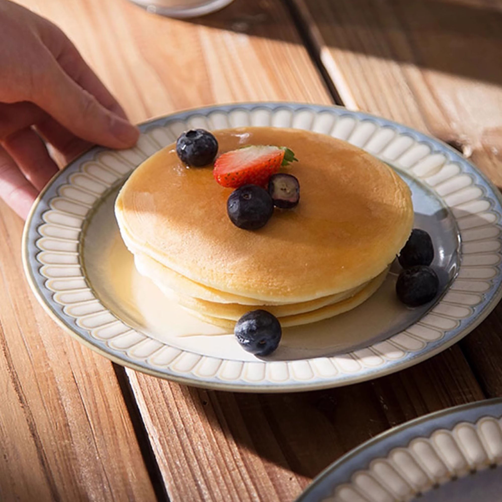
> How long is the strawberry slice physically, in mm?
About 32 mm
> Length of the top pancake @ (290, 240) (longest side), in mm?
About 111 mm
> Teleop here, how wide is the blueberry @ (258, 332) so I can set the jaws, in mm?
About 17 mm
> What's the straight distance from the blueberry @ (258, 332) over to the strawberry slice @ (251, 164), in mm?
About 69 mm
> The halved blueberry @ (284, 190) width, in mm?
About 14 mm
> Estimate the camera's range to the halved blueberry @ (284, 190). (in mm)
About 441 mm
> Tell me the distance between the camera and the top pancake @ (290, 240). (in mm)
About 435 mm
